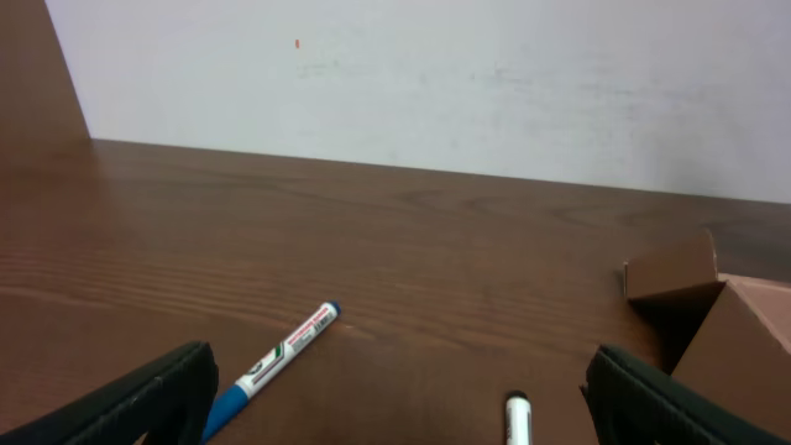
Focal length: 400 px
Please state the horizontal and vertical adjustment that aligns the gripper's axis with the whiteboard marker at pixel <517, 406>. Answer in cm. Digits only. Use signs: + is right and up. (7.7, -14.8)
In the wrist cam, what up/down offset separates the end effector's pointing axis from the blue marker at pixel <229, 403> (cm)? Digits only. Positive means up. -14.4
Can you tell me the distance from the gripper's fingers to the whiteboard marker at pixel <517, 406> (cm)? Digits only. 20.0
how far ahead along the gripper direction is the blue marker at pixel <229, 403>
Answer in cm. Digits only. 10.7
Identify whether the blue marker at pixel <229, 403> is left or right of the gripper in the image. left
